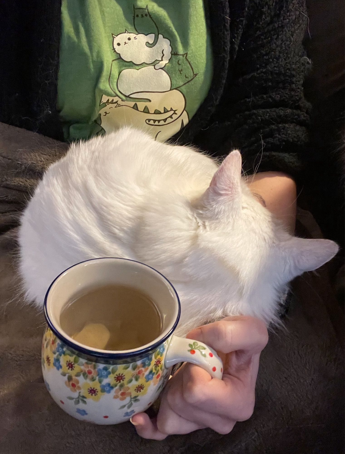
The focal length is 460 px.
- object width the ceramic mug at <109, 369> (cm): 11
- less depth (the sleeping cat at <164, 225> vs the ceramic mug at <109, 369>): ceramic mug
